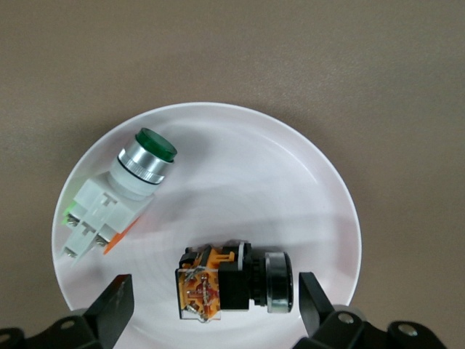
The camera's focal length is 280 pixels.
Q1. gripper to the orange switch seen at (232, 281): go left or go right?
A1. right

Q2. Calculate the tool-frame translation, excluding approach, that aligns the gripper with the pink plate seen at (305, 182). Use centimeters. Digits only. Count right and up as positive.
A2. [+5.4, +5.4]

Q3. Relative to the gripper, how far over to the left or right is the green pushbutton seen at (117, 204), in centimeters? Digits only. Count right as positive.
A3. -4.9

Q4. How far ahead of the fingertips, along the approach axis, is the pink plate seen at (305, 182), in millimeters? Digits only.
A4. 13

